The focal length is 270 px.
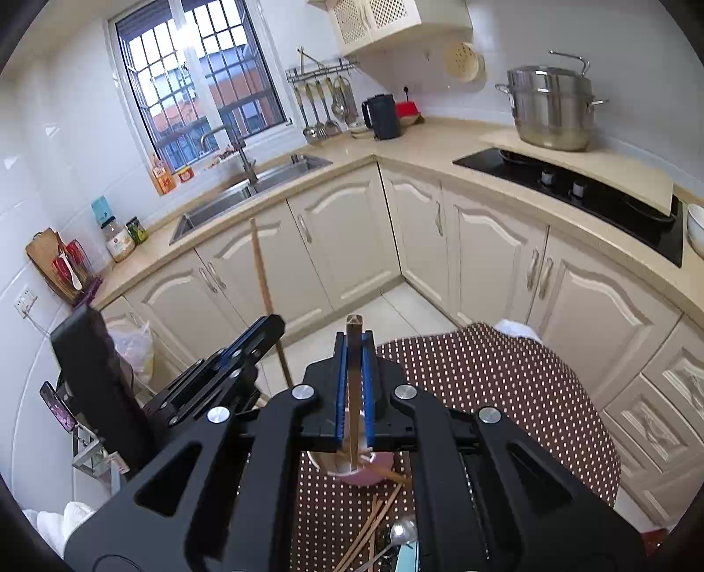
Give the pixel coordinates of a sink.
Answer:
(259, 187)

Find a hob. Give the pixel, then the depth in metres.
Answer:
(572,185), 0.506 metres

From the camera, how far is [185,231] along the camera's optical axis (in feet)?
3.601

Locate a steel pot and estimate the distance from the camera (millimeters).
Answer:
(550, 110), 486 millimeters

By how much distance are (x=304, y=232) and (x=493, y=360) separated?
93.2cm

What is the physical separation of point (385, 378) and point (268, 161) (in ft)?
5.241

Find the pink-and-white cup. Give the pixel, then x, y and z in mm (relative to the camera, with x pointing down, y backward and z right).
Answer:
(368,473), at (217, -230, 14)

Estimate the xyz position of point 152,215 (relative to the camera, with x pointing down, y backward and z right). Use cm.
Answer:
(-32.4, -123.3, -117.9)

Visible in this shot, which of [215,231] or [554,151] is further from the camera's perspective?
[215,231]

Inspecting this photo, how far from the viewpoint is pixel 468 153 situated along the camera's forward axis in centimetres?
83.8

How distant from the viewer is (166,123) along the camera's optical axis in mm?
1120

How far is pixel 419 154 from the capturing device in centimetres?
94.8

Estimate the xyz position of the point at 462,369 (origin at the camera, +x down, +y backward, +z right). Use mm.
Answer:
(155, -382, 169)

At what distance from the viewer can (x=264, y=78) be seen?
126.5cm

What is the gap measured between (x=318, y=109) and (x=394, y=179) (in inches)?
30.34

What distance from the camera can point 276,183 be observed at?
118.5 cm

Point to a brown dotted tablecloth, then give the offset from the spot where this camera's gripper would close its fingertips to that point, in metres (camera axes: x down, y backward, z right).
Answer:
(506, 387), offset (0.137, -0.201, 0.225)

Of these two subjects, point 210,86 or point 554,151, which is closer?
point 554,151

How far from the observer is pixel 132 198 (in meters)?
1.116

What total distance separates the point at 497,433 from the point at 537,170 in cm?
83.4

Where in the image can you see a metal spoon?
(403, 533)

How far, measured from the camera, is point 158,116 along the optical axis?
1.070m

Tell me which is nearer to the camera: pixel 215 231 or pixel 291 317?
pixel 215 231
